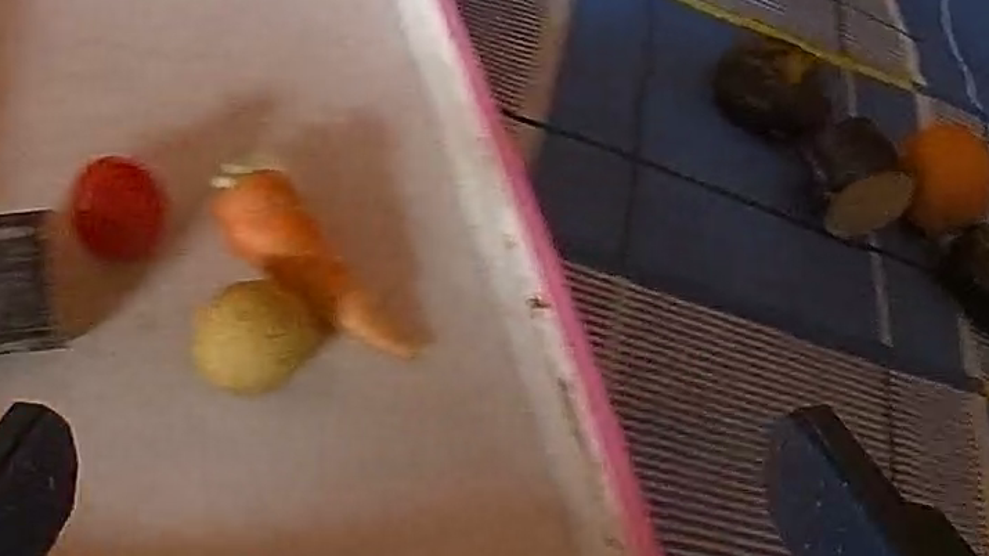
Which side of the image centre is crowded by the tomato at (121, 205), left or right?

left

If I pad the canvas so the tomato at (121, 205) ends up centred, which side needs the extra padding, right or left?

left

